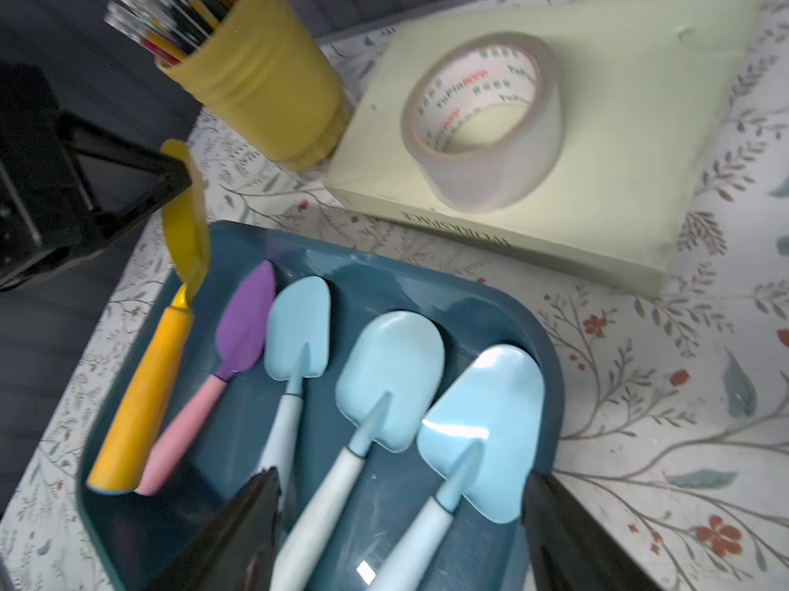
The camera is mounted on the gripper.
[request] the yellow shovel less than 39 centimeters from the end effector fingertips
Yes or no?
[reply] yes
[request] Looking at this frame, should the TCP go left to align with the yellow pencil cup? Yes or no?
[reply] yes
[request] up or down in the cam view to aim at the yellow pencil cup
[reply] up
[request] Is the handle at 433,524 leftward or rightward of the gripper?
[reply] right
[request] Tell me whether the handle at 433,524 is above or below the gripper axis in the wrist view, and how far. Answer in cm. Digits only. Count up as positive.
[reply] -11.8
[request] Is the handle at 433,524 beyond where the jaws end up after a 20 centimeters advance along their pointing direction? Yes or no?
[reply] no
